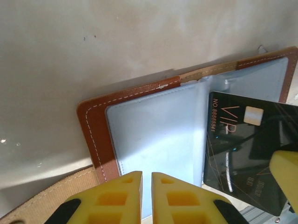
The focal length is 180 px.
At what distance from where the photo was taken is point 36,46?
0.239 feet

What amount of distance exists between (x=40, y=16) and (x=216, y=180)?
0.473ft

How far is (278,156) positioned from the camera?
0.323ft

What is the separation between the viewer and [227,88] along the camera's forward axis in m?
0.111

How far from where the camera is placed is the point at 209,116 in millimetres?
117

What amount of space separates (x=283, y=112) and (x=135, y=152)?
80 millimetres

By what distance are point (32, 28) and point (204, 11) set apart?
0.083 meters

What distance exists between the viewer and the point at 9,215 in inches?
3.79

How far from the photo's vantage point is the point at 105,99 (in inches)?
3.54

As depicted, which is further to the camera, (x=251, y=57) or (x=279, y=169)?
(x=251, y=57)

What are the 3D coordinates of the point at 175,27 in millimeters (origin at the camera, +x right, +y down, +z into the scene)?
(15, -44, 94)

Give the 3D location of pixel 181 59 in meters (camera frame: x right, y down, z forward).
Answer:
(0.020, -0.030, 0.103)

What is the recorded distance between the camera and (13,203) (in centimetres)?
9.6

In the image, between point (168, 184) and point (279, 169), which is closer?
point (168, 184)

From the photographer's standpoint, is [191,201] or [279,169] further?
[279,169]

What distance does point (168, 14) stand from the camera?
0.295ft

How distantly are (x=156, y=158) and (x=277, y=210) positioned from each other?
8.1cm

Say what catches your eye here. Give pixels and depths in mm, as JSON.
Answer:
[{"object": "card holder", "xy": [153, 126], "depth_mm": 104}, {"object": "dark credit card", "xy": [242, 145], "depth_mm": 111}]
